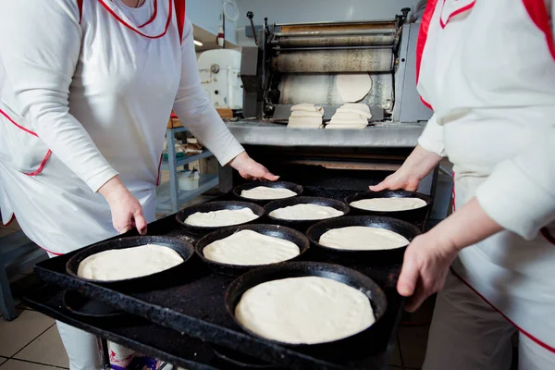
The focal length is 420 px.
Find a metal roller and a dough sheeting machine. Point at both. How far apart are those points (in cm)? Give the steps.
Metal roller: at (334, 61), depth: about 184.2 cm
Dough sheeting machine: at (329, 58), depth: about 183.9 cm
Difference in the image plane: about 2.3 cm
Depth difference = 184.2 - 183.9 = 0.3 cm
Straight-line distance = sqrt(difference in the image plane^2 + depth difference^2) = sqrt(2.3^2 + 0.3^2) = 2.3 cm
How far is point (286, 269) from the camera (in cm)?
75.4
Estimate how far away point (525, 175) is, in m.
0.559
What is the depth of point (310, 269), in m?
0.757
